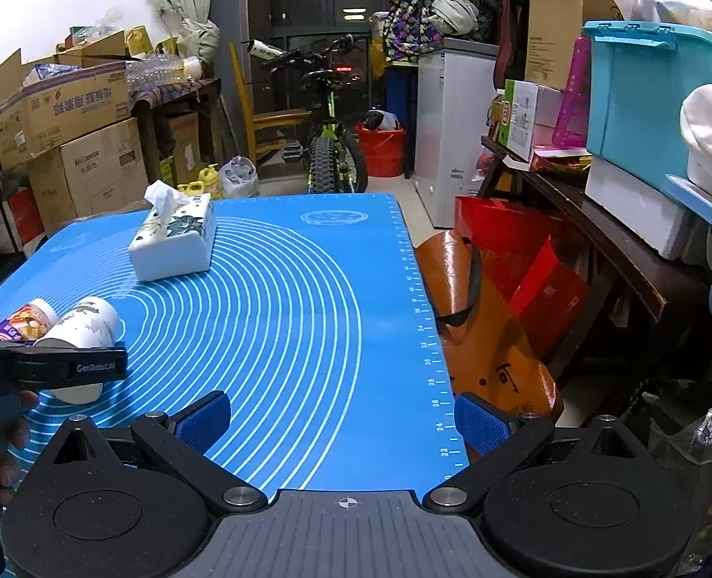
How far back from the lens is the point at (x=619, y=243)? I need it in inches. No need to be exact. 17 in
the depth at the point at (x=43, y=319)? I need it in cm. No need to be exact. 24 cm
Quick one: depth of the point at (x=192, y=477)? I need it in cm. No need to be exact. 6 cm
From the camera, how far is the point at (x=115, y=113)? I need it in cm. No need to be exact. 92 cm
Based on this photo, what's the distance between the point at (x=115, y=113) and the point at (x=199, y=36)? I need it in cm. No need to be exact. 83 cm
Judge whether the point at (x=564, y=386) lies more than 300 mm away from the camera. yes
